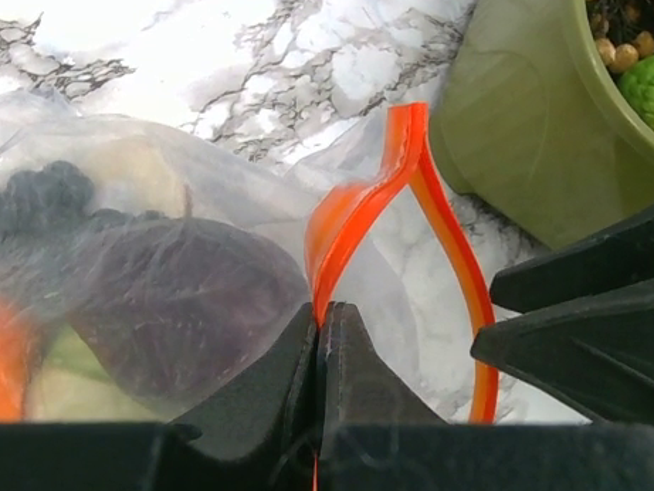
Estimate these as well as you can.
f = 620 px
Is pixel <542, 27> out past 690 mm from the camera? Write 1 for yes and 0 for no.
0
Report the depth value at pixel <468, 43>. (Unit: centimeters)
46.7 cm
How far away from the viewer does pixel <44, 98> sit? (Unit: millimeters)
347 mm
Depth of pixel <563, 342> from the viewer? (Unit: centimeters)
21.1 cm
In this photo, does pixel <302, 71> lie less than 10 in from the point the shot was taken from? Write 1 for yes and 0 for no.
0
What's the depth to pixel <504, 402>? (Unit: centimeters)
45.2 cm
